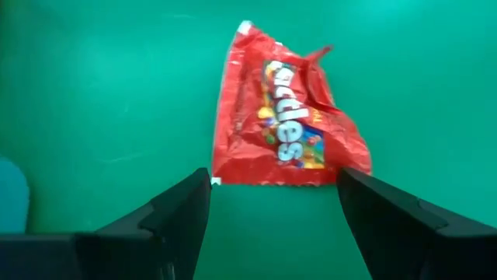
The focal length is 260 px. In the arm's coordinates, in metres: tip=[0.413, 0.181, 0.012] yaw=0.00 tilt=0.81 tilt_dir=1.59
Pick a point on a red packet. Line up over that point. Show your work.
Red packet: pixel (287, 138)
Where the gripper would land: (270, 190)
Offset right in the picture ≈ 0.007 m
Offset up in the picture ≈ 0.020 m
Picture right, in the arm's axes = (cos(yaw), sin(yaw)) = (cos(0.00), sin(0.00)) = (1.000, 0.000)
Picture up, in the arm's axes = (-sin(yaw), cos(yaw)) = (0.000, 1.000)
Move = offset right × picture right + offset up × picture up = 0.007 × (1.000, 0.000) + 0.020 × (0.000, 1.000) = (0.007, 0.020) m
Goal = tip + move = (0.413, 0.181) + (0.007, 0.020) = (0.420, 0.201) m
Distance to move = √(0.007² + 0.020²) = 0.021 m
Lined up before moving (within 0.02 m)? 0.021 ≥ 0.02, so no
